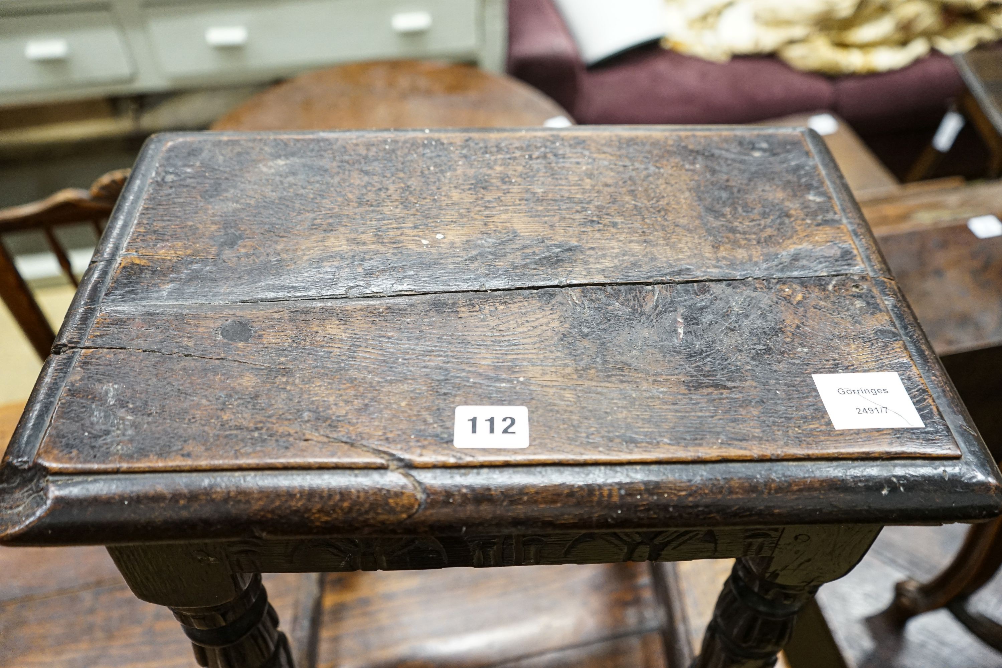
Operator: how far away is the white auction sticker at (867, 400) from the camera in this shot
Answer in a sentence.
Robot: The white auction sticker at (867, 400) is at a depth of 46 cm.
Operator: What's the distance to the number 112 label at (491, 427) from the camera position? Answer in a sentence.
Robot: The photo places the number 112 label at (491, 427) at a depth of 45 cm.
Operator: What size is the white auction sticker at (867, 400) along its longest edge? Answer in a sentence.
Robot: End to end, the white auction sticker at (867, 400) spans about 5 cm.
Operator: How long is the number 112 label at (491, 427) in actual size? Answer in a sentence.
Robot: At its longest, the number 112 label at (491, 427) measures roughly 3 cm.
